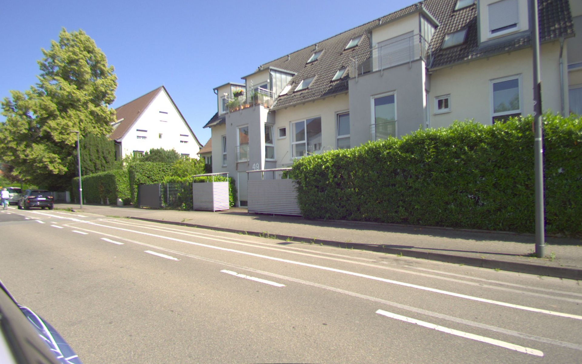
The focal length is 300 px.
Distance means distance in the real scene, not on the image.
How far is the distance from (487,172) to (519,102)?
591 centimetres

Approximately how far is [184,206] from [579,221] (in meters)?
17.5

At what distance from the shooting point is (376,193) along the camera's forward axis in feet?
32.2

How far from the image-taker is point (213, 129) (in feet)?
79.8

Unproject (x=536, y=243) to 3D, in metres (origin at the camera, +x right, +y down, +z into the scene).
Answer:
(5.77, 1.40, 6.97)

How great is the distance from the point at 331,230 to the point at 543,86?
20.7ft

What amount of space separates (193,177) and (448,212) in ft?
52.0

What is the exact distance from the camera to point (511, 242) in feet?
23.6

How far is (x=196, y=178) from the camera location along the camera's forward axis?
63.6 ft

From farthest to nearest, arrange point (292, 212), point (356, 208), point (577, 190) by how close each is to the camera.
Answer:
point (292, 212) → point (356, 208) → point (577, 190)

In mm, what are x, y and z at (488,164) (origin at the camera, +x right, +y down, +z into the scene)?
(5294, -414, 7934)

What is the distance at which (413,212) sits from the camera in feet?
33.6

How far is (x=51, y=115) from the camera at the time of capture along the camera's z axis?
1234 inches

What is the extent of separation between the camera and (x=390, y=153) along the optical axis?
936 cm

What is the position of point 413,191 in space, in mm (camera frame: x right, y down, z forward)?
(3770, 300, 8989)

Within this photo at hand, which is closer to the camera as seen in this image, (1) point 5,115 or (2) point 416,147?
(2) point 416,147

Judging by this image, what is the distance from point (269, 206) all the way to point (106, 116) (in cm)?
2889

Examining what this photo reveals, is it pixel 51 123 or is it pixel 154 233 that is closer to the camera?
pixel 154 233

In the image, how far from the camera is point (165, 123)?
142 feet

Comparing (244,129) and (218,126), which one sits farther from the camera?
(218,126)

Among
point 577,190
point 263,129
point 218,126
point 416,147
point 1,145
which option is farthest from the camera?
point 1,145

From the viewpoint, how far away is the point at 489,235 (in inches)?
312

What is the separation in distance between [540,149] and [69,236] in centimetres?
1400
